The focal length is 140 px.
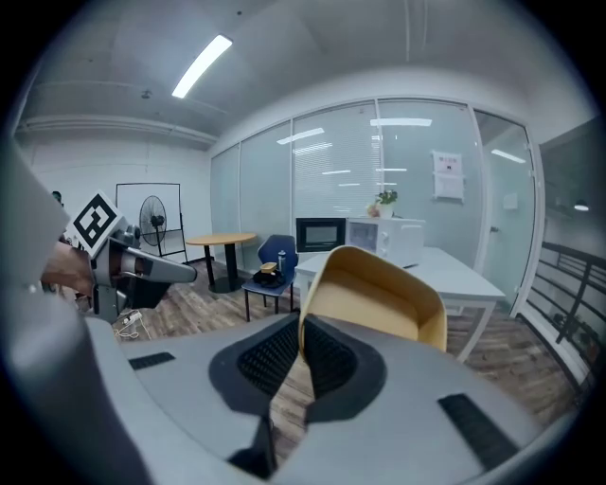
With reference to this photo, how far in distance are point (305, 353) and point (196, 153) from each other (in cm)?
386.2

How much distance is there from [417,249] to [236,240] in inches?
70.25

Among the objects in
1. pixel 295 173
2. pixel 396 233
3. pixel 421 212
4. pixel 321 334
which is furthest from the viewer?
pixel 295 173

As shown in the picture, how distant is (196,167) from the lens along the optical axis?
95.80 inches

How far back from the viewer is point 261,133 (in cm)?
188.0

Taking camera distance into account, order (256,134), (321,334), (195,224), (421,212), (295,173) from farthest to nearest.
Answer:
(195,224)
(256,134)
(295,173)
(421,212)
(321,334)

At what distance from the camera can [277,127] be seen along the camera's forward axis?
173.8 centimetres

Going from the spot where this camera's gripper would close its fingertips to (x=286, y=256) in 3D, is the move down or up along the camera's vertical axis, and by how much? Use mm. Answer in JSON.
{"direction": "down", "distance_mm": 76}

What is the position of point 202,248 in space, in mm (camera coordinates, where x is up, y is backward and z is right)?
(-128, -2758, -2247)

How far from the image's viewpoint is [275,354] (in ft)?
0.251

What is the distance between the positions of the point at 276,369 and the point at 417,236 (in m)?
0.839

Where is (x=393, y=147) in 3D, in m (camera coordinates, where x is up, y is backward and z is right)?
(0.997, -1.181, 0.931)

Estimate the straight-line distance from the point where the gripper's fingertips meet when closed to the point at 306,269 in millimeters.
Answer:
599

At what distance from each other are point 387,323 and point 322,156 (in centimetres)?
180.0

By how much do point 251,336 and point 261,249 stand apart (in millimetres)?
1454

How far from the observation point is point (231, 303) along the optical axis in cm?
154.2

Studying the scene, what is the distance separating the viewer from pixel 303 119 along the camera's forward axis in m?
1.560

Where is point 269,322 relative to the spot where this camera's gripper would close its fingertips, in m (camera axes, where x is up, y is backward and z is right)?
(-0.004, 0.014, -0.018)

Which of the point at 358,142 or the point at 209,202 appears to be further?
the point at 209,202

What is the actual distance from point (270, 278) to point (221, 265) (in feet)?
6.869

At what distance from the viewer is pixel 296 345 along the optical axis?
0.322 ft

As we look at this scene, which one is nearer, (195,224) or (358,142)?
(358,142)

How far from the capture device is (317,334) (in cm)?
9.0

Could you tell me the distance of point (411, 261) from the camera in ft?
2.169

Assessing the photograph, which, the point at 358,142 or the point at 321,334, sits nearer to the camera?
the point at 321,334

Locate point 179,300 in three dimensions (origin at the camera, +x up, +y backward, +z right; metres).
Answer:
(-0.753, -1.430, -1.621)

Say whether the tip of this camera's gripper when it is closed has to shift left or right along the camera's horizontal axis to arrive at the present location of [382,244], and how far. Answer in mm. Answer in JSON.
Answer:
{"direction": "right", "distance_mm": 384}
